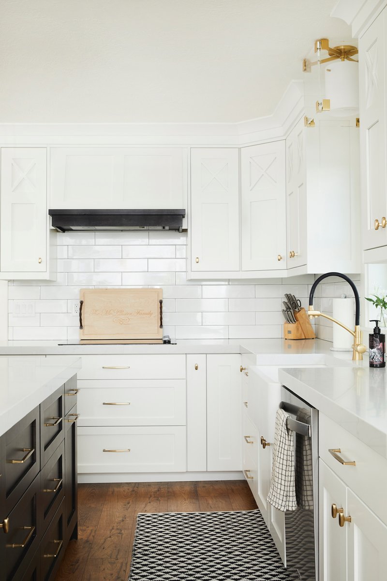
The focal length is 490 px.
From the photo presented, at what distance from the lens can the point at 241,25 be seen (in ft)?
7.34

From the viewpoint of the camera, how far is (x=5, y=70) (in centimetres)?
266

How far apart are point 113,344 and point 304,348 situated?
1.30m

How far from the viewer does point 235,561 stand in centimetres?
232

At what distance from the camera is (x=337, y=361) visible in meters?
2.45

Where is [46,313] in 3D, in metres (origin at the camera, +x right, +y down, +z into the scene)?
(-1.17, 0.19, 3.89)

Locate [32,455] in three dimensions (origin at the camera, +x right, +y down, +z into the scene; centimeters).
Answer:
(-55, 56, 166)

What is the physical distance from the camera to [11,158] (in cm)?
359

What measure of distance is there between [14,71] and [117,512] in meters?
2.58

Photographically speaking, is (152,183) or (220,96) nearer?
(220,96)

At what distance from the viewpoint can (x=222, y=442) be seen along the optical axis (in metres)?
3.37

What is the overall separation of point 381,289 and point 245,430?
125 centimetres

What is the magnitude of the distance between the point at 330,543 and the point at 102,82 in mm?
2550

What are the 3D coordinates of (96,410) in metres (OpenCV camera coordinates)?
(-0.67, 0.82, 3.33)

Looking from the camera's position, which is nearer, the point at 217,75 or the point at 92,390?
the point at 217,75

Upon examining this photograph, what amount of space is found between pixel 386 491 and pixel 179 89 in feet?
8.32

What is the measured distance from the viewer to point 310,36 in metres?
2.33

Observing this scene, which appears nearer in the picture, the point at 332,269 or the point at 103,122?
the point at 332,269

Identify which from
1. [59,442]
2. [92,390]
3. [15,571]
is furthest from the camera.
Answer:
[92,390]

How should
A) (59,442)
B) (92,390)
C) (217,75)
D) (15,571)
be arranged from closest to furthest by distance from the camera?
(15,571), (59,442), (217,75), (92,390)

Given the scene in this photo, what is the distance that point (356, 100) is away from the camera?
2.29 m

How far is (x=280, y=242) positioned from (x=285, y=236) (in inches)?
2.1

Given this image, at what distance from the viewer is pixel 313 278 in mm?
3881
